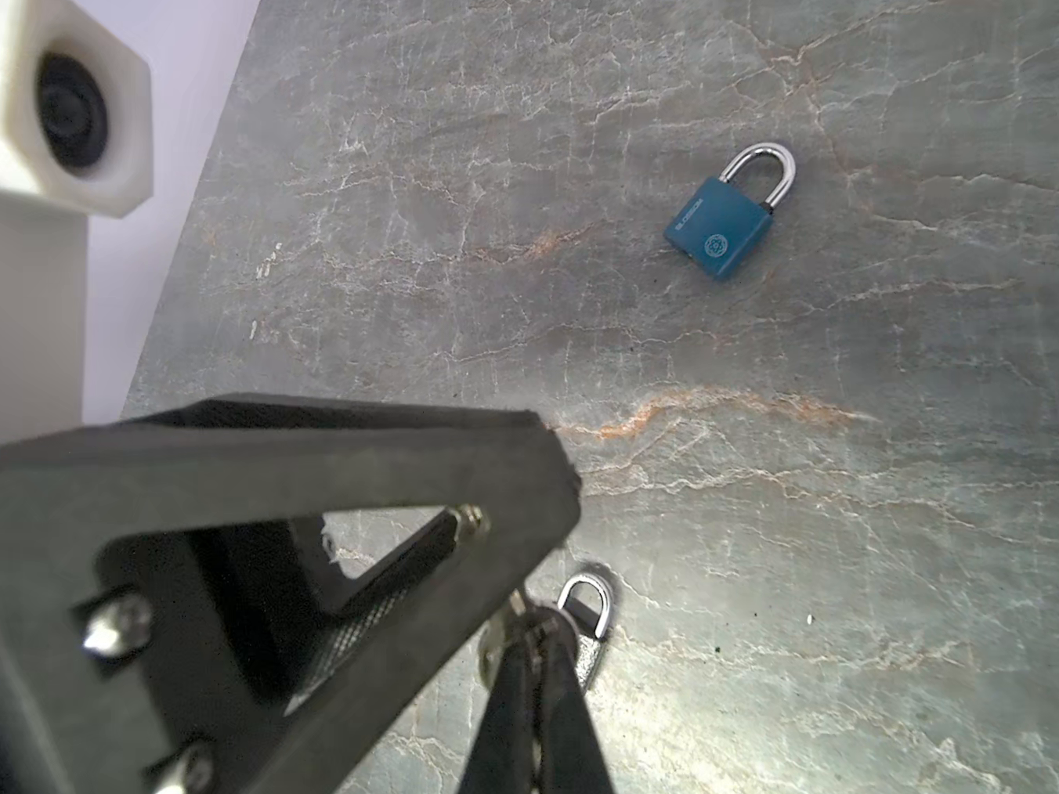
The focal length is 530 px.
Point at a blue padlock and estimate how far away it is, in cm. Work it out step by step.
Pixel: (720, 225)
Edges: (708, 178), (768, 227)
Span in the image = sqrt((768 - 708)**2 + (227 - 178)**2) = 77 px
Physical span ~ 3.7 cm
Depth = focal length * physical span / span in the image = 530 * 3.7 / 77 = 25.5 cm
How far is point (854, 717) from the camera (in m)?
0.205
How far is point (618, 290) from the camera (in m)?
0.285
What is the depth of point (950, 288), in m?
0.215
